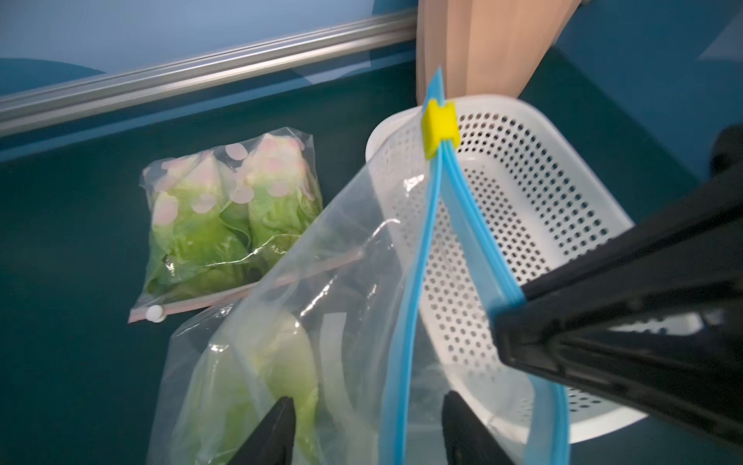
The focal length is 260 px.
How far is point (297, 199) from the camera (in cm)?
28.3
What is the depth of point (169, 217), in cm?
25.7
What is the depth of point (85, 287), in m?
0.32
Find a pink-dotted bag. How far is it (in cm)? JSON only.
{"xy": [295, 140], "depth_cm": 33.2}
